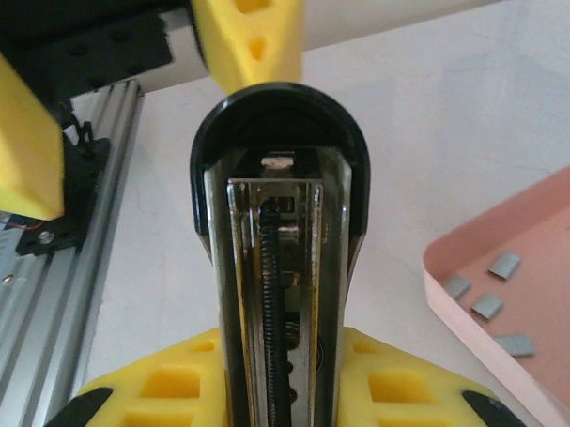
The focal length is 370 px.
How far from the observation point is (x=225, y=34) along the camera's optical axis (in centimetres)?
9.4

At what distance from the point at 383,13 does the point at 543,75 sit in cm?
33.3

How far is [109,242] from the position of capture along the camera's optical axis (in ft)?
1.197

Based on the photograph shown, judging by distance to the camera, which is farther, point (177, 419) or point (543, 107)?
point (543, 107)

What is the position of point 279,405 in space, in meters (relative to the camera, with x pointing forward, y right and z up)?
(0.060, -0.001, -0.032)

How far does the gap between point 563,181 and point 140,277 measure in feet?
1.138

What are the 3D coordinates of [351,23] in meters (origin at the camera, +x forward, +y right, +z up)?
(0.675, 0.122, 0.347)

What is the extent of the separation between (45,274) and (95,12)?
304 millimetres

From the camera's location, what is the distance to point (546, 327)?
0.231 m

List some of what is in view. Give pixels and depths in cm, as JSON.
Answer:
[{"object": "pink tray", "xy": [554, 274], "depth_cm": 25.6}, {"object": "open magazine channel", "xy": [277, 264], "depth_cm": 5.5}]

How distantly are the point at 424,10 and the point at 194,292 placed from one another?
0.673m

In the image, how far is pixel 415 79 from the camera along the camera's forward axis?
489 mm

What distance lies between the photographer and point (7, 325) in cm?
31.1

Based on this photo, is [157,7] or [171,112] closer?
[157,7]

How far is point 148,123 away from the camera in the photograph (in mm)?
539

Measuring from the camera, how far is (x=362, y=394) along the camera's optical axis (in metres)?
0.062

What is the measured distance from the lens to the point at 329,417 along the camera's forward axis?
0.061 meters

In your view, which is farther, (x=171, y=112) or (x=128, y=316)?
(x=171, y=112)
